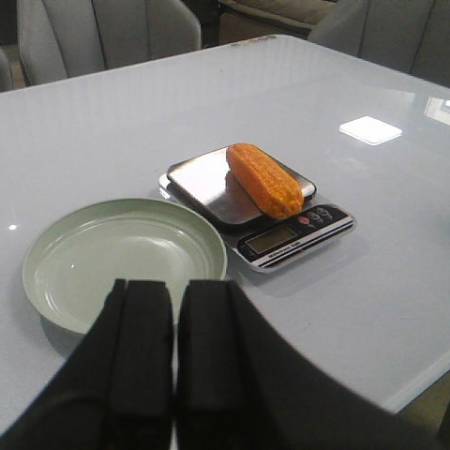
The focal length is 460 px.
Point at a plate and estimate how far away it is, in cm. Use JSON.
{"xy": [128, 238], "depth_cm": 50.9}
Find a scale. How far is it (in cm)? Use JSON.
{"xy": [201, 183], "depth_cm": 54.2}
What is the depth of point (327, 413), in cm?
6.4
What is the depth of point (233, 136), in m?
0.723
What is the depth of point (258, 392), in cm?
7.0
